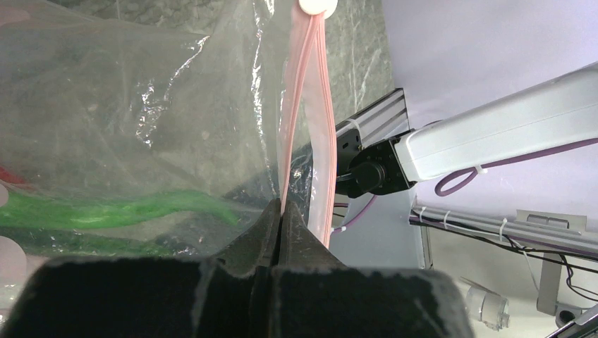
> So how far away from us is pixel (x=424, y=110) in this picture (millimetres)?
Approx. 628 millimetres
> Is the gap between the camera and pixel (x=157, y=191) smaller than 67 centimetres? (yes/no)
Yes
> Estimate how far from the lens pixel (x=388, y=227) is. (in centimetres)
Approx. 64.7 centimetres
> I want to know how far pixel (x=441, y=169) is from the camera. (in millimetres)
Approx. 323 millimetres
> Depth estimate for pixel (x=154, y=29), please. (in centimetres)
Approx. 28.6 centimetres
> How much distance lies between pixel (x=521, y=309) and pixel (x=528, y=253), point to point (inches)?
Approx. 6.0 inches
